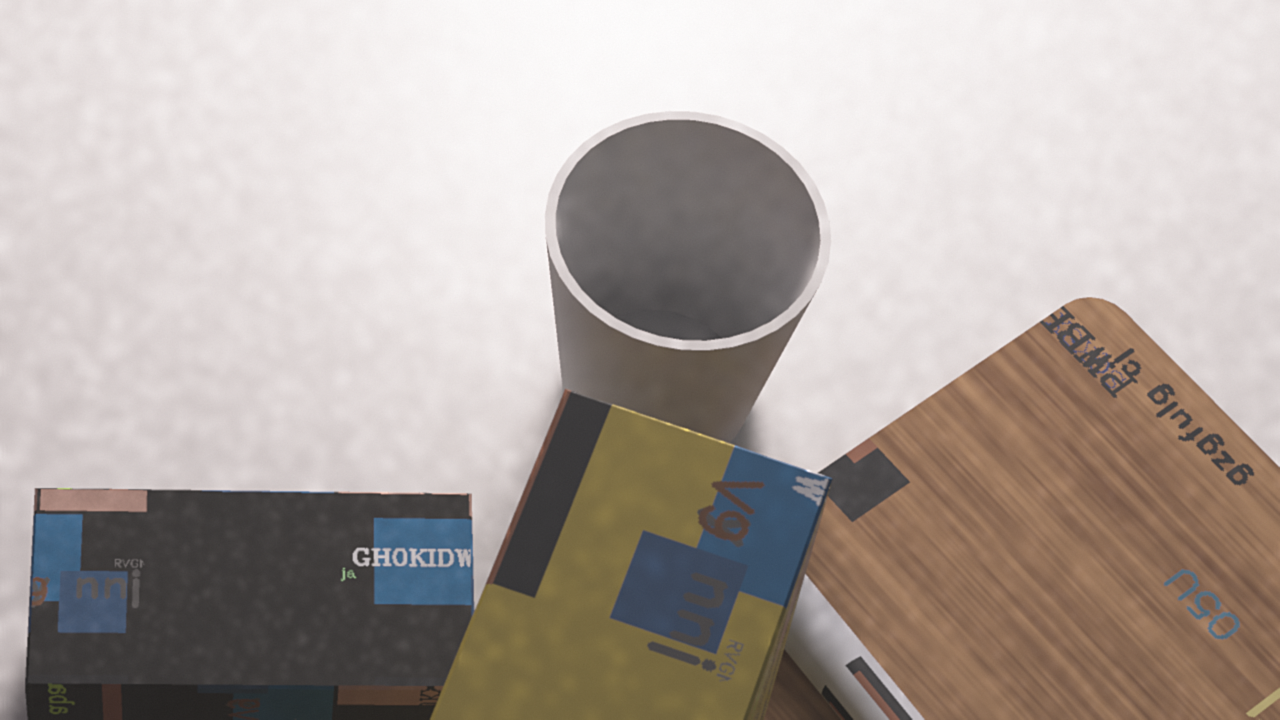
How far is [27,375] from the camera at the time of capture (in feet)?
3.590

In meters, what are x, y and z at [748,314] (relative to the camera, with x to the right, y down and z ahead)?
(0.032, -0.013, 1.103)

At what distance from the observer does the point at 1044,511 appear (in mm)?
1102

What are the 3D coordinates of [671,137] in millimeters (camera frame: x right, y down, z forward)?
(9, -64, 1067)

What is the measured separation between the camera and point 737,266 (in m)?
1.098

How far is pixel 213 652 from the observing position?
964 mm

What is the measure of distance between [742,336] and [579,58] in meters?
0.182

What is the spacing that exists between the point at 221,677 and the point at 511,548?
0.735 ft

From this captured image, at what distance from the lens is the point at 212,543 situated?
98.1cm

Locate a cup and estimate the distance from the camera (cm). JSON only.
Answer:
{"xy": [681, 265], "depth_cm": 110.8}

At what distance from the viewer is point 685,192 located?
1084 millimetres

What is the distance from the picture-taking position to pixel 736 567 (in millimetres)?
759

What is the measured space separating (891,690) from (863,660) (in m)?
0.012

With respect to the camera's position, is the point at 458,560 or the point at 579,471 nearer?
the point at 579,471

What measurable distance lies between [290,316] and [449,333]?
0.048m

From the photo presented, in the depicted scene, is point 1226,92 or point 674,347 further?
point 1226,92

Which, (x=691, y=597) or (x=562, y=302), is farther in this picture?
(x=562, y=302)

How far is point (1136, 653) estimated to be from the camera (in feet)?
3.542
